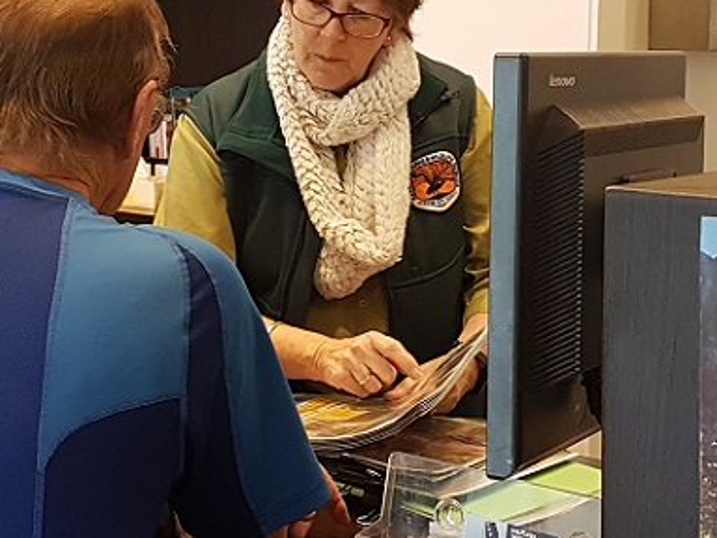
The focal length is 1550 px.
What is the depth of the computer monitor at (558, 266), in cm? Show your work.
Endpoints: (520, 54), (510, 477)
Actual span ≈ 34.9 cm
Span in the image = √((520 − 510)² + (477 − 54)²) = 423 px
Depth = focal length × actual span / span in the image = 1550 × 34.9 / 423 = 127.9 cm
